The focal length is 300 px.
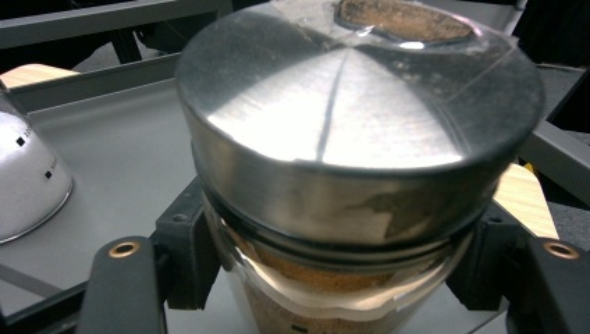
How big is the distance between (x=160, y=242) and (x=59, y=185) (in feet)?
0.456

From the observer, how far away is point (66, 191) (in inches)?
6.77

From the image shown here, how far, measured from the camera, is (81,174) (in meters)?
0.186

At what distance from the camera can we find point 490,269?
0.073 metres

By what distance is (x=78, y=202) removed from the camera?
172mm

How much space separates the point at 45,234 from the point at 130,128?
0.088 metres

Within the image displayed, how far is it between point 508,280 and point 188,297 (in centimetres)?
7.6

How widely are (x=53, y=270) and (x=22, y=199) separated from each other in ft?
0.127

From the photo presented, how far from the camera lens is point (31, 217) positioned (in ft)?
0.504

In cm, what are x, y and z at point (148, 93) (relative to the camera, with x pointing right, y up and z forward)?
(-12.0, 6.0, 24.6)

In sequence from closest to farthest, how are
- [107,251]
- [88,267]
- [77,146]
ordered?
[107,251], [88,267], [77,146]

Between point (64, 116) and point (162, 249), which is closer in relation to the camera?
point (162, 249)

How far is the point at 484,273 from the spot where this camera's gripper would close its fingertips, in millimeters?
58

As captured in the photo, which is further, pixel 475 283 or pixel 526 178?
pixel 526 178

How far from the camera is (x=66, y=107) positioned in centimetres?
23.0

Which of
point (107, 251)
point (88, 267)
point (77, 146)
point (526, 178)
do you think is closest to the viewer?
point (107, 251)

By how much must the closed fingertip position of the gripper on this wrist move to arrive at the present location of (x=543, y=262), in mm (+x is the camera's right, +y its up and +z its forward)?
(40, -12, -53)

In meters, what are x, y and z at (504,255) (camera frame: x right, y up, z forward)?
(0.050, -0.021, 0.071)

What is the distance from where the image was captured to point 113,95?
243 mm

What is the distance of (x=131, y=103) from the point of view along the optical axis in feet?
0.776

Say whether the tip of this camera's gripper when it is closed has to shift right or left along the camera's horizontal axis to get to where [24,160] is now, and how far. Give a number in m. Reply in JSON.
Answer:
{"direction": "left", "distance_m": 0.141}

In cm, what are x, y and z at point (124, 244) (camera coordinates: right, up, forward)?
(-3.7, -1.7, 6.5)

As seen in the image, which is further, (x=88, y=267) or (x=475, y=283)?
(x=88, y=267)

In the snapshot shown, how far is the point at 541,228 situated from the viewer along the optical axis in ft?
1.027

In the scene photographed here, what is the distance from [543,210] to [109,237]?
1.343 ft

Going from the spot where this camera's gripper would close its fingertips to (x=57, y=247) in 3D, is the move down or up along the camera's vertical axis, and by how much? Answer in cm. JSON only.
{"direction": "down", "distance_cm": 3.4}
